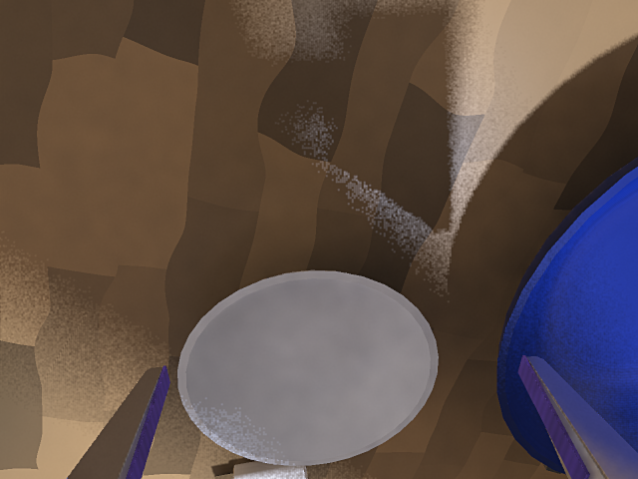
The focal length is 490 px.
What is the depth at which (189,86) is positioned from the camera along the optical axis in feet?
0.48

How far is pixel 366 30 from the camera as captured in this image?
144mm

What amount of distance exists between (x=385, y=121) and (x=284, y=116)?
33 mm

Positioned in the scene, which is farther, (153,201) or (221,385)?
(221,385)

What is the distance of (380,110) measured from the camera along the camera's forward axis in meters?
0.16

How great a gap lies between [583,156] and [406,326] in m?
0.09

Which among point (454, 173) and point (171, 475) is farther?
point (171, 475)

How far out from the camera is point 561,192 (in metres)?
0.18

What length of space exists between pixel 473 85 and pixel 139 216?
11.8cm

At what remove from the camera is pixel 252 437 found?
199 mm

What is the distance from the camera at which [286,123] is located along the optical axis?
155mm

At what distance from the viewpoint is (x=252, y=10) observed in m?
0.14

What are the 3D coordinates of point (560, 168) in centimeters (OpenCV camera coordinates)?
(8.5, -2.5, 17.2)

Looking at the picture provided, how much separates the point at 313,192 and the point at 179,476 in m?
0.16

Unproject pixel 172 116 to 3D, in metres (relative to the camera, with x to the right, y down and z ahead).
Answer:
(-0.045, -0.038, 0.151)

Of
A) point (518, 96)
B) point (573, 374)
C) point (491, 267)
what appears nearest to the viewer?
point (518, 96)

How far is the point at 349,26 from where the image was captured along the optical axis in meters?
0.14
